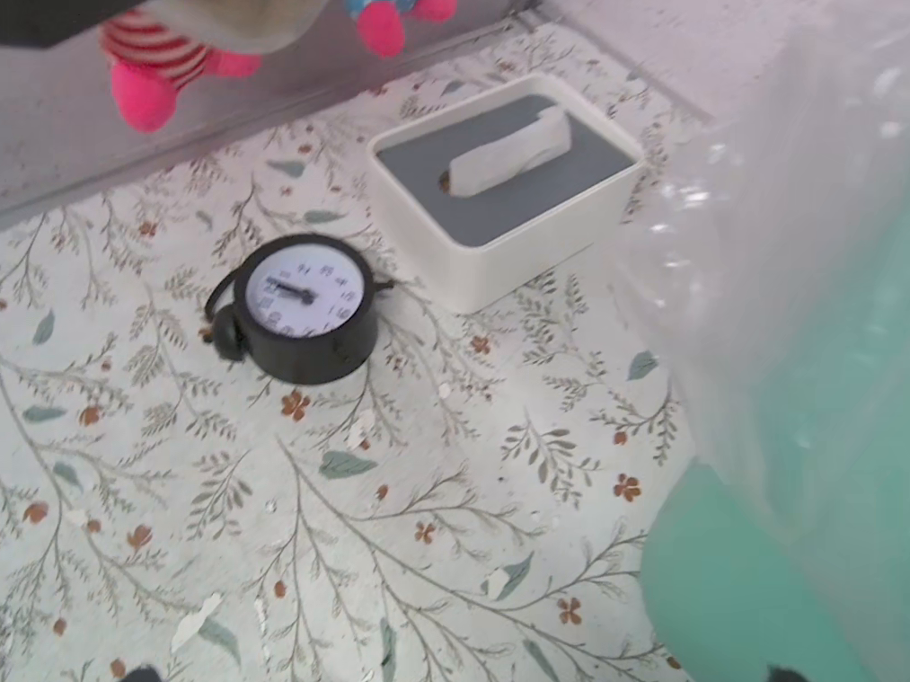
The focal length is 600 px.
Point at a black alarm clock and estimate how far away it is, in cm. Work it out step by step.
Position in the image: (295, 322)
Endpoints: (224, 276), (376, 335)
Apparent size = √((376 - 224)² + (335 - 276)²) = 163 px
Actual size ≈ 9.9 cm
Depth = focal length · actual size / apparent size = 600 · 9.9 / 163 = 36.4 cm
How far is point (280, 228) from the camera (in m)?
0.45
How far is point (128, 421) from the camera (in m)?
0.36
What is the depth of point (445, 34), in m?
0.64
